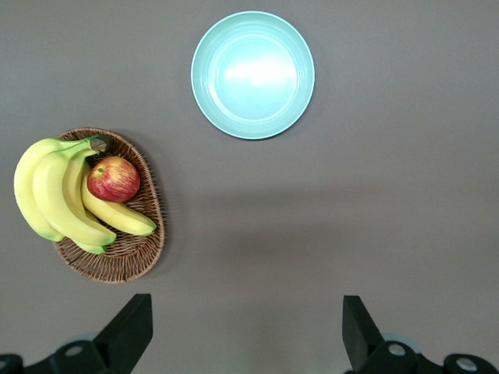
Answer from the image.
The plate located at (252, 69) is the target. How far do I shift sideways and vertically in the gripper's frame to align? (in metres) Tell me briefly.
Shift 0.017m to the left and 0.209m up.

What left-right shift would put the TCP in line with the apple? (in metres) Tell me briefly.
Just about 0.238m to the left.

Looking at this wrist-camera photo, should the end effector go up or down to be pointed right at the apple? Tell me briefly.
Up in the wrist-cam view.

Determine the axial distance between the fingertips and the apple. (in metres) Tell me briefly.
0.352m from the fingertips.

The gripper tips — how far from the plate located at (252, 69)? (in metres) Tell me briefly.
About 0.437m.

